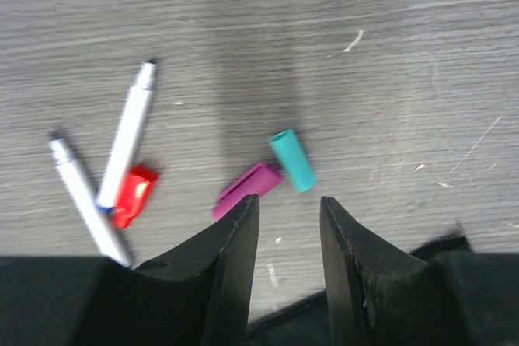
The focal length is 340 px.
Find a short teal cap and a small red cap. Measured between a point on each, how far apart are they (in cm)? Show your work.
Short teal cap: at (293, 159), depth: about 16.5 cm
Small red cap: at (134, 194), depth: about 16.8 cm
Gap in the image plane: about 8.2 cm
Depth gap = 16.8 - 16.5 = 0.3 cm
Straight-line distance = sqrt(gap in the image plane^2 + depth gap^2) = sqrt(8.2^2 + 0.3^2) = 8.2 cm
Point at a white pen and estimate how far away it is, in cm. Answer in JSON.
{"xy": [127, 153], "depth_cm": 16.5}
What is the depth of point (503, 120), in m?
0.166
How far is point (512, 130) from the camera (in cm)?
16.8
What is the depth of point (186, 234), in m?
0.189
